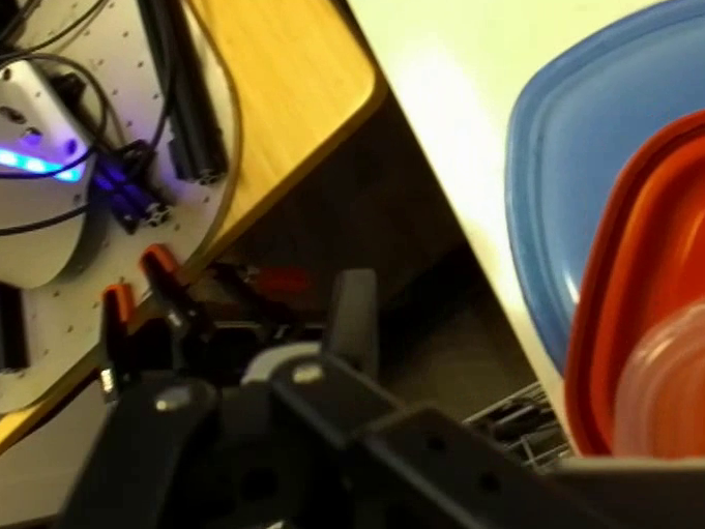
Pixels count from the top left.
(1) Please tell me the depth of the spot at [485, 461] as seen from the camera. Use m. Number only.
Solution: 0.089
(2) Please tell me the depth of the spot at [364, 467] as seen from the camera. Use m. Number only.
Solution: 0.094
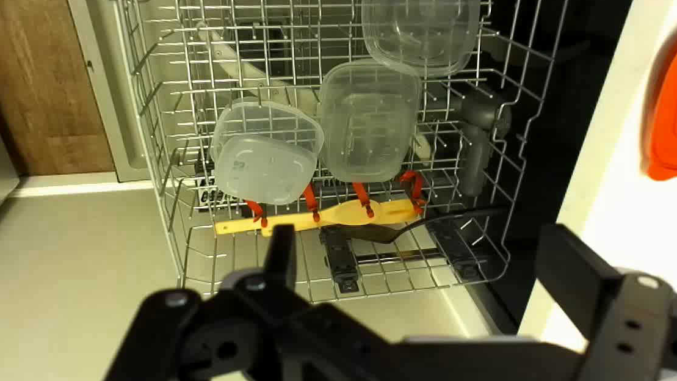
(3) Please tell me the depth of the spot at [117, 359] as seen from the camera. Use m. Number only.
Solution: 0.087
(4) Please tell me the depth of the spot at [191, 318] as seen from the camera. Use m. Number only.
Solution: 0.101
